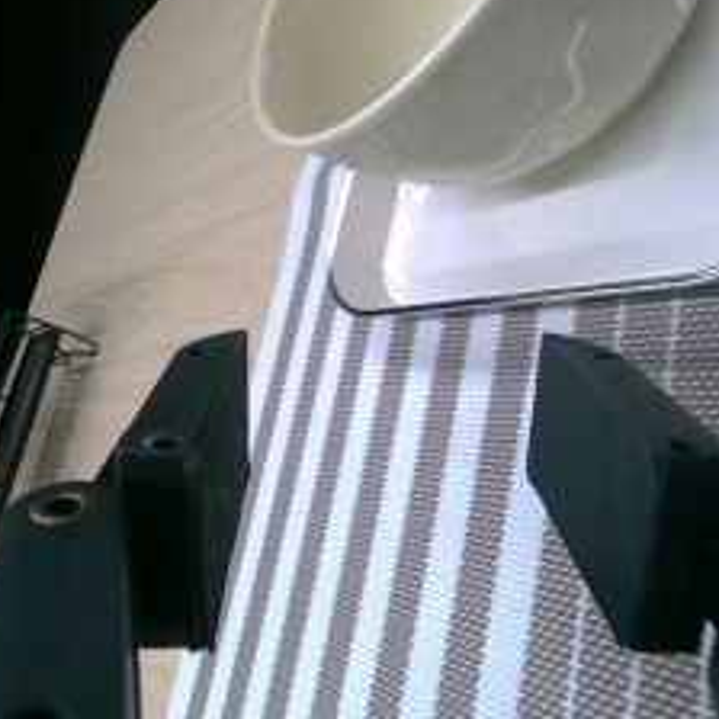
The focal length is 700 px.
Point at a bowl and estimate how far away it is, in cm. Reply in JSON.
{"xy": [454, 59], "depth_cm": 12.7}
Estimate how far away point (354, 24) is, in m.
0.211
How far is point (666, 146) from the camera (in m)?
0.161
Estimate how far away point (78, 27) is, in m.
1.271
